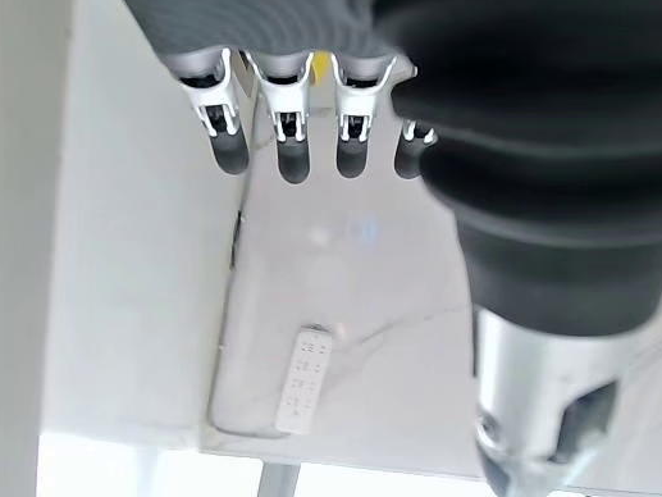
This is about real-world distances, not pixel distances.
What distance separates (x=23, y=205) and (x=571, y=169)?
19.6 cm

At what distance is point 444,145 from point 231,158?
11.8 centimetres

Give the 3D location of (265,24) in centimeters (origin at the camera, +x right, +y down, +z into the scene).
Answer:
(-1.2, -4.0, 7.3)

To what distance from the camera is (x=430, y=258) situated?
78.4 cm

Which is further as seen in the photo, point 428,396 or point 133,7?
point 428,396

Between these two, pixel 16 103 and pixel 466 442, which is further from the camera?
pixel 466 442

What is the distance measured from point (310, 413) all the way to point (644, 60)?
84.2 centimetres

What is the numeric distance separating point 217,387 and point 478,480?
25.45 inches

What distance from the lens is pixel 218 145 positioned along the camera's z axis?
0.158m

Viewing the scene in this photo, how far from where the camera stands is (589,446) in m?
0.080

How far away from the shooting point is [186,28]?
0.261ft

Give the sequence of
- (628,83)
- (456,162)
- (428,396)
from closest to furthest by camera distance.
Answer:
(628,83) → (456,162) → (428,396)

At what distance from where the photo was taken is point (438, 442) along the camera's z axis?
0.869m

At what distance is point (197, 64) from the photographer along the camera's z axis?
0.108 m

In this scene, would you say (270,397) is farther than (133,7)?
Yes

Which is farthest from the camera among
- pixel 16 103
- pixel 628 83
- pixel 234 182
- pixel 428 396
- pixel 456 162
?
pixel 428 396

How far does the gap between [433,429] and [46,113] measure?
2.950 feet

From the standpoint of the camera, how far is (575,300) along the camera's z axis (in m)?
0.058

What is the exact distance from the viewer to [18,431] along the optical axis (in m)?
0.186

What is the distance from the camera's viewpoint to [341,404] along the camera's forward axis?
0.824 m

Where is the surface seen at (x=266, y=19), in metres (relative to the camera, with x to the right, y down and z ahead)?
(-0.011, -0.040, 0.071)

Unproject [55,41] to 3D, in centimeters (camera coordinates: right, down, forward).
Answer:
(-10.6, -8.0, 15.9)

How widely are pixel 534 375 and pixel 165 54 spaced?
0.339 feet
